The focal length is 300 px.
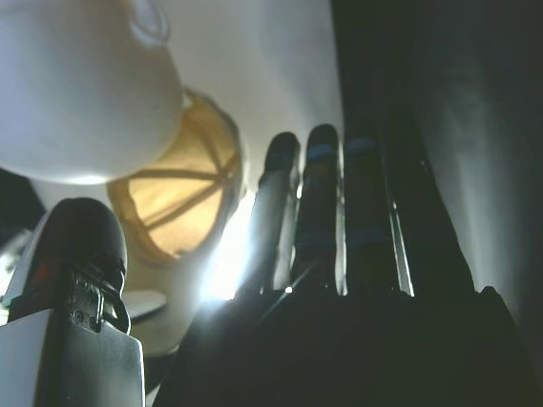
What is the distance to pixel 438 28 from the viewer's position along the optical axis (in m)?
0.371

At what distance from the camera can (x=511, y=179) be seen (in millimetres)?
397

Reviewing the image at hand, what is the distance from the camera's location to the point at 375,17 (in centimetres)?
38.7

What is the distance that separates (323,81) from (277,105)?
0.247 feet

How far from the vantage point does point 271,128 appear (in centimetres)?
46.6

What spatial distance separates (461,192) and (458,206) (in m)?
0.022

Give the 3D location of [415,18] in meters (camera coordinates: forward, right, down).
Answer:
(0.375, 0.186, -0.239)

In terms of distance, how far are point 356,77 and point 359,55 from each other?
0.093 feet

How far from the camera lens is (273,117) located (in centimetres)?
45.8

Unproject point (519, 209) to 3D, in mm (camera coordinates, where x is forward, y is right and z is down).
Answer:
(404, 350, 8)

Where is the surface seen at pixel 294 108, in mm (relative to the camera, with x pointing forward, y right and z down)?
(449, 34, -142)

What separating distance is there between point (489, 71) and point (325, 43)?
21.4 centimetres

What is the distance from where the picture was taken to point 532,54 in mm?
344

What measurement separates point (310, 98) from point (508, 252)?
14.68 inches

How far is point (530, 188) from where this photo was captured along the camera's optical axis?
390 millimetres

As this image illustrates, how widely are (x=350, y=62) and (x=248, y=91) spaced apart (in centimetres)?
15.0

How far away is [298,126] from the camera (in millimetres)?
461

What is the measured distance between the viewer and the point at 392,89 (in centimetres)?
41.3
